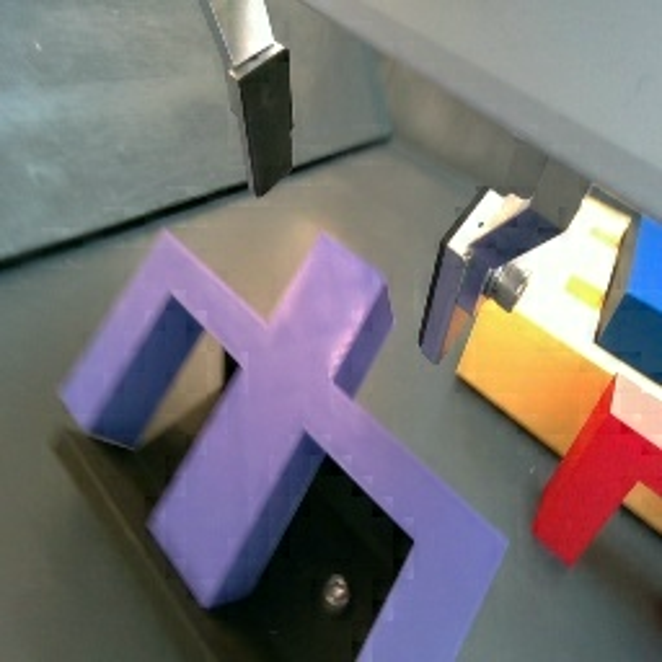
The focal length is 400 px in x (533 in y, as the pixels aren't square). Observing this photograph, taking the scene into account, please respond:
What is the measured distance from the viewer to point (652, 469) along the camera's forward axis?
0.16 metres

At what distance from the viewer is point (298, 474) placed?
0.468 ft

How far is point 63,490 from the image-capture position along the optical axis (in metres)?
0.17

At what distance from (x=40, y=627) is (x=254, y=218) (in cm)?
26.4

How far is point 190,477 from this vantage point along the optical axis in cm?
13.9

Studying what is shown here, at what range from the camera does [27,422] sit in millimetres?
189

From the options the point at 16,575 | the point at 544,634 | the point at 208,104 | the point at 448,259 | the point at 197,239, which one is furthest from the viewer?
the point at 208,104

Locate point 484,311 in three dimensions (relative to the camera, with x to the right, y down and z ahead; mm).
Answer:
(97, -8, 243)

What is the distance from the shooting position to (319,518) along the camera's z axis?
0.18 meters

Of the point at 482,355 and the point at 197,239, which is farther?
the point at 197,239

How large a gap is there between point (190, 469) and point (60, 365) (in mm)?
121

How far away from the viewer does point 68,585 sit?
0.15 meters

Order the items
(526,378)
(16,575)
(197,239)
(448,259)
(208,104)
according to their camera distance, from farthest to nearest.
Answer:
(208,104) → (197,239) → (526,378) → (16,575) → (448,259)

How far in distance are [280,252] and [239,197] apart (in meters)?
0.07

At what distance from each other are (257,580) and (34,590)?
0.266 feet

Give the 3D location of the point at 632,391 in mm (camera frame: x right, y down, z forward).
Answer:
(136, 20, 177)

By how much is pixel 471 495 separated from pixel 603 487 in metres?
0.06

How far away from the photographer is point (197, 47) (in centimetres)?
36.5

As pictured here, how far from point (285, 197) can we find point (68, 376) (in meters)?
0.23

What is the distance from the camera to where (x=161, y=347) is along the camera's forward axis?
0.560 feet

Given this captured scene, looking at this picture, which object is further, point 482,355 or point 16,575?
point 482,355

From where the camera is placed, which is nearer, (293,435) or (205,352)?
(293,435)

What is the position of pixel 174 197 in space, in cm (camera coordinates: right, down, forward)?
(-12.0, -8.0, 32.4)
